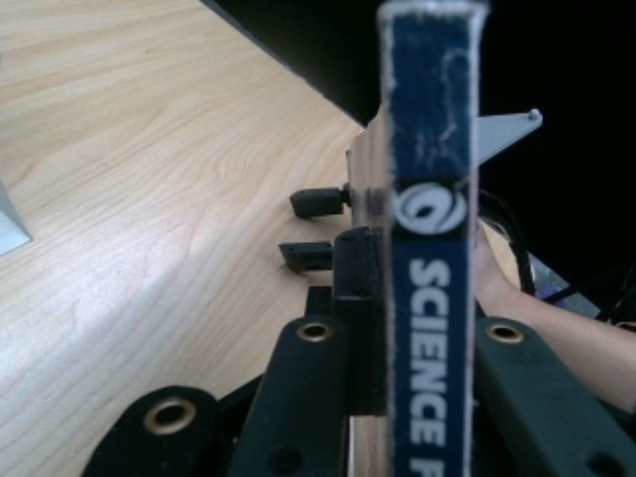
<question>What's the length of the vector from the point at [72, 235] to the point at [519, 414]? In cm, please. Tell me briefly.</question>
<answer>Just about 29 cm.</answer>
<question>From this vantage point, how far off is the point at [72, 235]? In cm, please. Answer in a sentence.</question>
<answer>It's 28 cm away.</answer>
<question>At what distance from the camera does the point at [130, 227] appear? In cm, please. Answer in a sentence.</question>
<answer>It's 29 cm away.</answer>
<question>Work out whether the point at [315, 259] or the point at [342, 22] is the more distant one. Answer in a sentence.</question>
<answer>The point at [342, 22], it's more distant.</answer>
<question>Which lies at the greater depth: the point at [243, 118] or the point at [519, 414]? Tell me briefly.</question>
<answer>the point at [243, 118]</answer>
